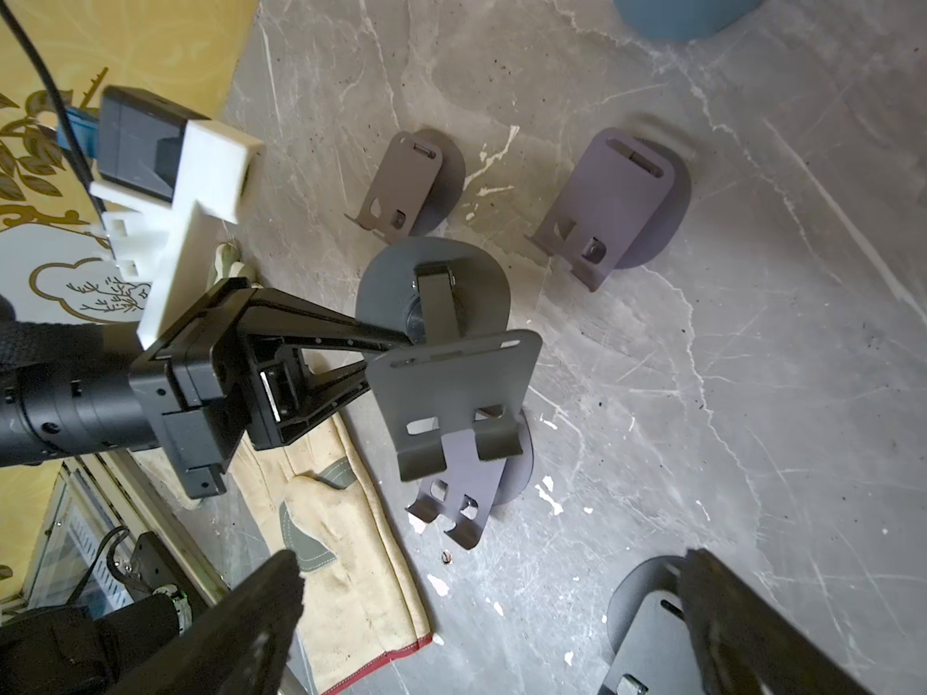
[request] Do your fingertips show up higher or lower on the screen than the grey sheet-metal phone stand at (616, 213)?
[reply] The fingertips are lower in the photo.
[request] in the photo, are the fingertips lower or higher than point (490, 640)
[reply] In the photo, the fingertips appear higher than point (490, 640).
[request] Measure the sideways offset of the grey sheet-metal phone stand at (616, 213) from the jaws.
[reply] 8.1 cm to the right, more or less.
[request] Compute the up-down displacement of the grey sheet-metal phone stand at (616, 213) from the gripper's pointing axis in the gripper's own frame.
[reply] About 5.0 cm up.
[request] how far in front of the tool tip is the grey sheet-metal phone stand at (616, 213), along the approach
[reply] About 19.3 cm.
